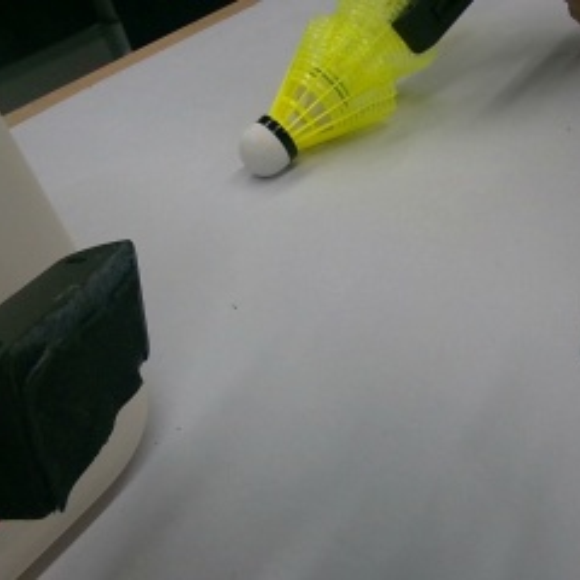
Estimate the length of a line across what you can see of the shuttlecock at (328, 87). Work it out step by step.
Physical size ≈ 5.5 cm
Edges: (303, 36), (350, 132)
Size in pixels = √((350 − 303)² + (132 − 36)²) = 107 px
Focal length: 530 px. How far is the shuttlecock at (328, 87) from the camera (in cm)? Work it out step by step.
Distance = focal length × physical size ÷ size in pixels = 530 × 5.5 ÷ 107 = 27.2 cm
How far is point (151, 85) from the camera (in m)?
0.41
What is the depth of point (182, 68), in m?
0.43
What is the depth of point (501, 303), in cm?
18.8
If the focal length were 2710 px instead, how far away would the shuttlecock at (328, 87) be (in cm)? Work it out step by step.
Distance = focal length × physical size ÷ size in pixels = 2710 × 5.5 ÷ 107 = 139.3 cm
